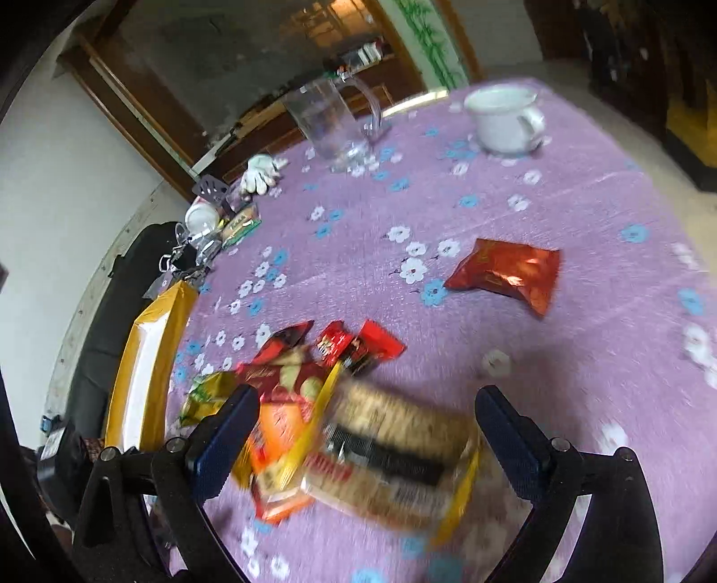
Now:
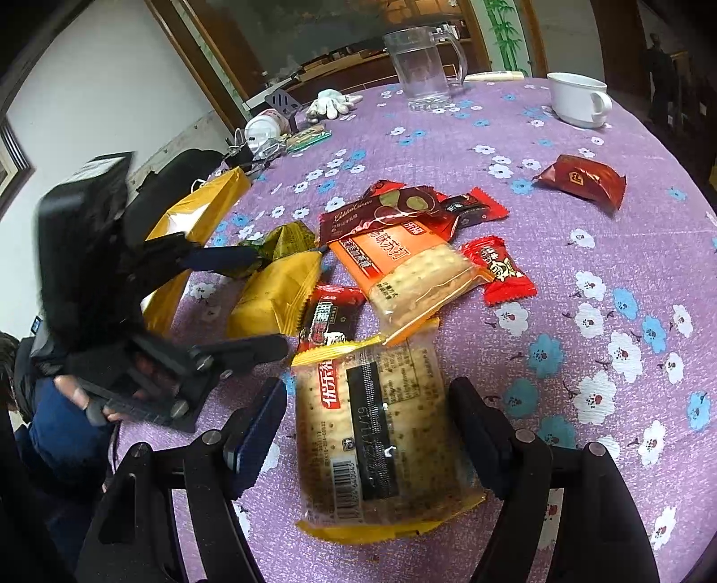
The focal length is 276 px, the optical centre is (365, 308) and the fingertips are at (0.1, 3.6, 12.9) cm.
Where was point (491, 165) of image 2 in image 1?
[404, 261]
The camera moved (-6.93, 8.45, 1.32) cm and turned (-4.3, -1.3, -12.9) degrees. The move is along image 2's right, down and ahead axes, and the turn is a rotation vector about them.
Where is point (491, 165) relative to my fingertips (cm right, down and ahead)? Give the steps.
Same point in image 1: (404, 261)
Lens distortion: too large to triangulate
Estimated depth ≈ 21.1 cm
Right of the camera ≈ 11.6 cm
Down from the camera ≈ -13.2 cm
Offset = (right, down, depth) − fingertips = (11.6, -13.2, 21.1) − (0.1, 3.6, 12.9) = (11.5, -16.8, 8.2) cm
Between the fingers? no
